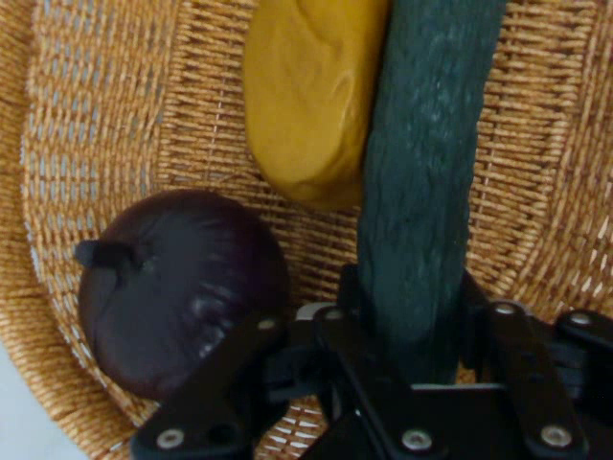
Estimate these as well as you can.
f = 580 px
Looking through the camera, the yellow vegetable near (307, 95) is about 19.9 centimeters away.
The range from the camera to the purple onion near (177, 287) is 19.9 centimeters.
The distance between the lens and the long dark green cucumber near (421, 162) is 15.6 centimeters.
